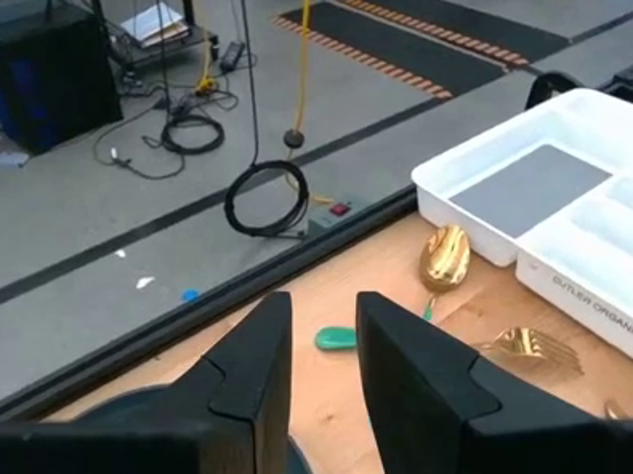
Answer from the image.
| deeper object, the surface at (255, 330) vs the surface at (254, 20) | the surface at (254, 20) |
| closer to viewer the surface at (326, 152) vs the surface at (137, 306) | the surface at (137, 306) |
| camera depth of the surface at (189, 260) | 1.71 meters |
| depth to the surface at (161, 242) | 1.77 meters |
